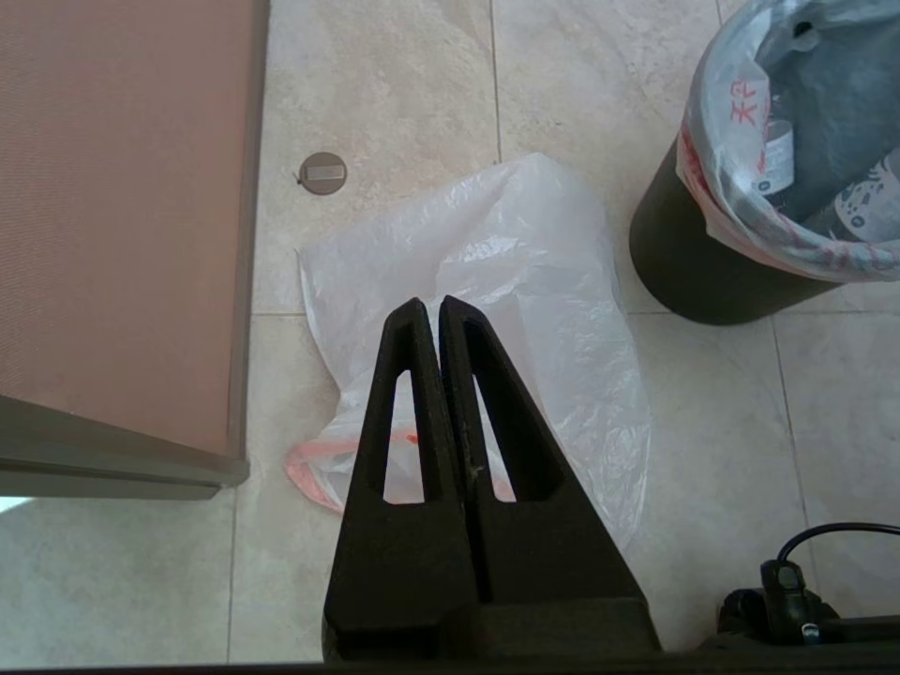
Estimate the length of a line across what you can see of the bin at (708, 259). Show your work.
True size: about 17.6 cm
Edge pixels: (640, 201), (772, 314)
Size in the image = sqrt((772 - 640)^2 + (314 - 201)^2) = 174 px
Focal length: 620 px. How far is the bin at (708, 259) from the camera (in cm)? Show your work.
Depth = focal length * true size / size in the image = 620 * 17.6 / 174 = 62.7 cm
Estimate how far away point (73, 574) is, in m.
0.64
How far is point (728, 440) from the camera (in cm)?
67.8
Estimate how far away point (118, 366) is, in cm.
37.6
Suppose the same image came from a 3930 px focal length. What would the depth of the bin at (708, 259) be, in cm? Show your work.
Depth = focal length * true size / size in the image = 3930 * 17.6 / 174 = 397.5 cm
